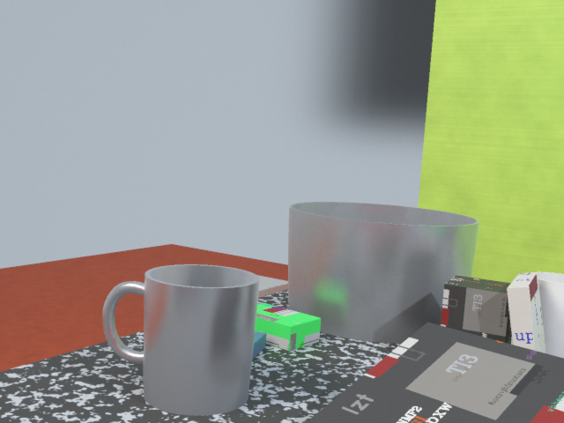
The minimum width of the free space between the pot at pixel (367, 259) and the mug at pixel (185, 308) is 7.0 inches.
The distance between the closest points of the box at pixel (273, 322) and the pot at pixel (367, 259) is 1.1 inches.
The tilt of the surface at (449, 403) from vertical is 72°.
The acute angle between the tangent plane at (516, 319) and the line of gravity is 0°.
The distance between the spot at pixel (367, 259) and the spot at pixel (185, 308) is 10.6 inches.
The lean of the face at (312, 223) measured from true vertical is 1°.
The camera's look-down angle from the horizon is 6°.
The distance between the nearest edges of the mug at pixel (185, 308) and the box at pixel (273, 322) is 4.2 inches.
